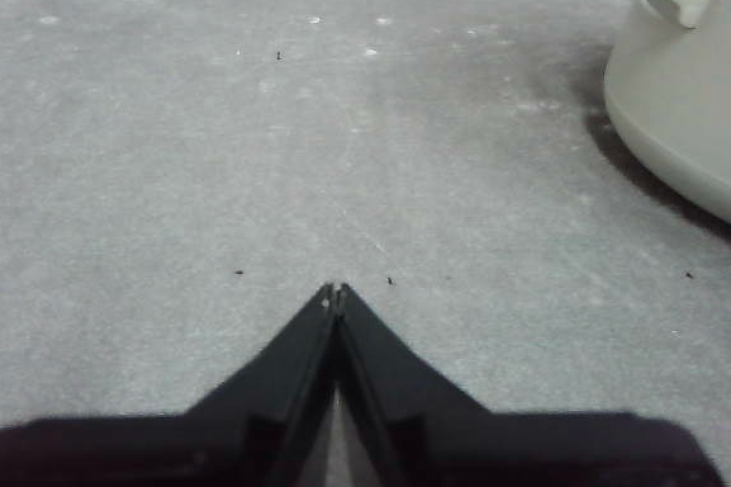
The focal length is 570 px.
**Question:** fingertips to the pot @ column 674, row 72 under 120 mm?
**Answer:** No.

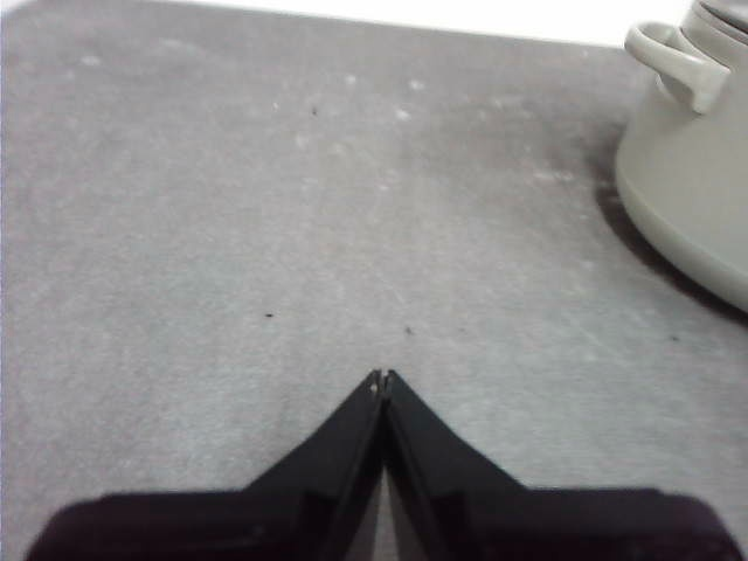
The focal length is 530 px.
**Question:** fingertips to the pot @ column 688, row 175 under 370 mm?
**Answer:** Yes.

